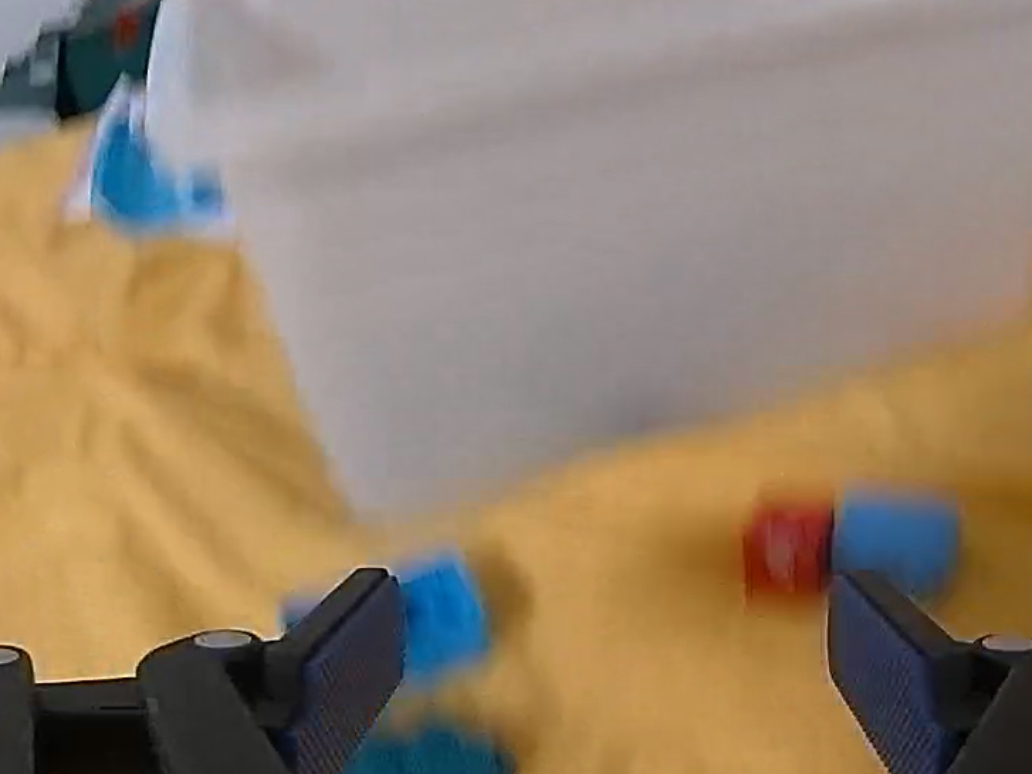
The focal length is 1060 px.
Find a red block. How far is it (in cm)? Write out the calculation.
Location: (785, 537)
Opposite edges: (784, 593), (790, 500)
Size in the image = √((790 − 784)² + (593 − 500)²) = 93 px
True size ≈ 2.4 cm
Depth = focal length × true size ÷ size in the image = 1060 × 2.4 ÷ 93 = 27.4 cm
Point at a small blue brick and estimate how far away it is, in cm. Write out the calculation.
Location: (903, 537)
Opposite edges: (834, 532), (959, 554)
Size in the image = √((959 − 834)² + (554 − 532)²) = 127 px
True size ≈ 3.2 cm
Depth = focal length × true size ÷ size in the image = 1060 × 3.2 ÷ 127 = 26.7 cm
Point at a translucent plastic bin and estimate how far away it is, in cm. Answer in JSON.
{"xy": [572, 166], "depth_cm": 24.0}
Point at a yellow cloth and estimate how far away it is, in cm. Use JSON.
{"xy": [91, 473], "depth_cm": 29.9}
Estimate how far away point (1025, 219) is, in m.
0.310
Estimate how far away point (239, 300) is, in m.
0.387
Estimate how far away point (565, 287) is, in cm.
26.1
